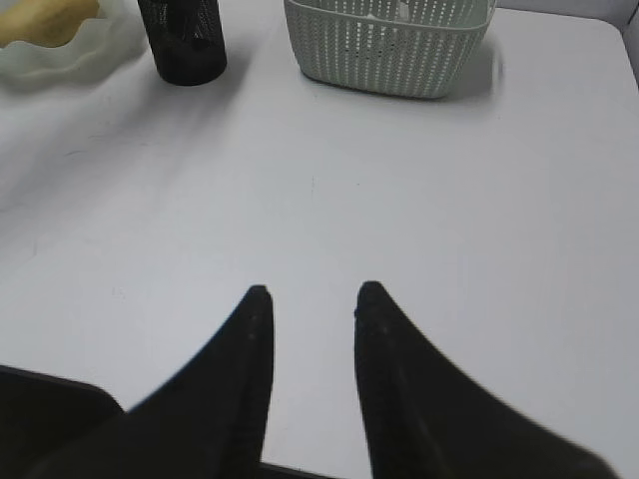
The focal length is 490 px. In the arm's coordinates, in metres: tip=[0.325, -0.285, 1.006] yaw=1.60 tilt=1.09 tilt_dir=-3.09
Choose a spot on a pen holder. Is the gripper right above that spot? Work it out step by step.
Pen holder: at (185, 40)
Spot straight below the gripper: below the picture
Gap right in the picture ≈ -0.128 m
Gap up in the picture ≈ 0.380 m
Picture right, in the arm's axes = (cos(yaw), sin(yaw)) = (cos(1.60), sin(1.60)) = (-0.029, 1.000)
Picture up, in the arm's axes = (-sin(yaw), cos(yaw)) = (-1.000, -0.029)
Move = gap right * picture right + gap up * picture up = -0.128 * (-0.029, 1.000) + 0.380 * (-1.000, -0.029) = (-0.376, -0.139) m
Goal = tip + move = (0.325, -0.285) + (-0.376, -0.139) = (-0.051, -0.424) m
Distance to move = sqrt((-0.376)^2 + (-0.139)^2) = 0.401 m
Lined up (within 0.02 m)? 0.401 >= 0.02, so no
